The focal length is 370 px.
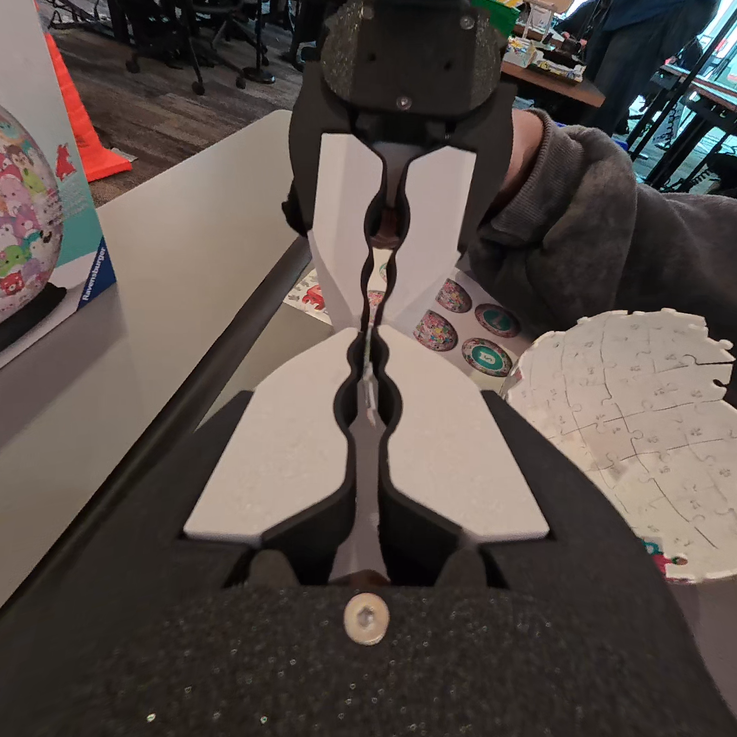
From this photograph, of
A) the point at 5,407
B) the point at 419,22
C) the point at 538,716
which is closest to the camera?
the point at 538,716

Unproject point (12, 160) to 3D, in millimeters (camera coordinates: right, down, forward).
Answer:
(-167, -98, 174)

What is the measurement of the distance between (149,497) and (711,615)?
0.300 metres

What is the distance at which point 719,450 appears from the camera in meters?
0.205

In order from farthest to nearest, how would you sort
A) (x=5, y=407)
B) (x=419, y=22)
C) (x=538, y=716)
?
(x=5, y=407) > (x=419, y=22) > (x=538, y=716)

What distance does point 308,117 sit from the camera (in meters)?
0.151

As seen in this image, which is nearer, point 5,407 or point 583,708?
point 583,708

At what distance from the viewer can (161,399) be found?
0.723 feet

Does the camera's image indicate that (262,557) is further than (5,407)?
No

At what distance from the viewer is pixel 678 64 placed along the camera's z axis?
3.133 meters

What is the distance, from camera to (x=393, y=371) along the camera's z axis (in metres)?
0.102

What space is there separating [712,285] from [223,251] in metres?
0.393

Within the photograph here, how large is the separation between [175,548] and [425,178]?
0.146m

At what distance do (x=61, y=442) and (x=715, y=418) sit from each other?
350 millimetres

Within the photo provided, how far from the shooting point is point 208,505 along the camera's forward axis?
0.225 ft

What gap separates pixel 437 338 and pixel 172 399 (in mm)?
199

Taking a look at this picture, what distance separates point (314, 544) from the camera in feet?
0.232

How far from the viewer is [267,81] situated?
268.7cm

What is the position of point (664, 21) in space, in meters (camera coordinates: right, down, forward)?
(1.064, -1.249, 1.297)

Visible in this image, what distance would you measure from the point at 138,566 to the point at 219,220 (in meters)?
0.350

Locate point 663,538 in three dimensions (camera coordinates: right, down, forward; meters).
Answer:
(0.159, 0.091, 0.203)

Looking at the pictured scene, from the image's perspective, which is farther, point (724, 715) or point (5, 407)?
point (5, 407)

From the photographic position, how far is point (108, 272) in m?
0.259
